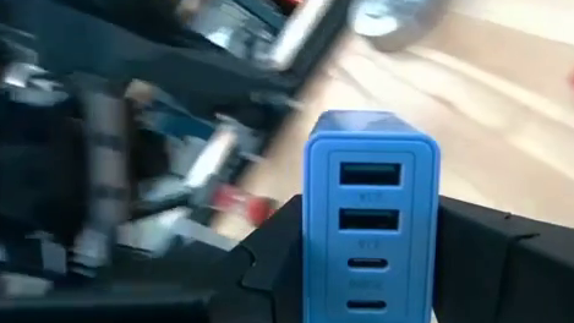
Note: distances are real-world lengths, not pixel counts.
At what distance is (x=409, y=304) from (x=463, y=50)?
37.2 cm

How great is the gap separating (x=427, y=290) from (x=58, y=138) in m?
0.142

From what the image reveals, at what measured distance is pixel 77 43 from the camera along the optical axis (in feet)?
0.426

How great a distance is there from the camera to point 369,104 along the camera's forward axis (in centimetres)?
47.8

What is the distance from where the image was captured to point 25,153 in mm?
154

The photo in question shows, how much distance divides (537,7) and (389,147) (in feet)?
1.172

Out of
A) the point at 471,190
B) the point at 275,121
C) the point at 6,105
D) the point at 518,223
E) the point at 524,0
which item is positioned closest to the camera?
the point at 518,223

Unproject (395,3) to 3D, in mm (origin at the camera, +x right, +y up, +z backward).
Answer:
(128, 186, -448)

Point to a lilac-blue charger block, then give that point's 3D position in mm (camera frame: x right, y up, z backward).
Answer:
(372, 225), at (18, -13, -81)

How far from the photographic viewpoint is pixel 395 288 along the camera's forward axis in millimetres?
82

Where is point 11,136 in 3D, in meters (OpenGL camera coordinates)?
(-0.099, 0.009, -0.153)

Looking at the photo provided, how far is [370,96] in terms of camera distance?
1.585ft

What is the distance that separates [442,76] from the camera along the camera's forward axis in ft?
1.307

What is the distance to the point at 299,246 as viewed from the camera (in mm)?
80

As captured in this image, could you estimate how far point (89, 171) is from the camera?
16.4cm

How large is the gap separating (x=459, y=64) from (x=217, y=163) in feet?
1.557

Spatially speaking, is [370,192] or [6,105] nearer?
[370,192]

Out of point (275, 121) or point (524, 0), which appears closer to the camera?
point (524, 0)
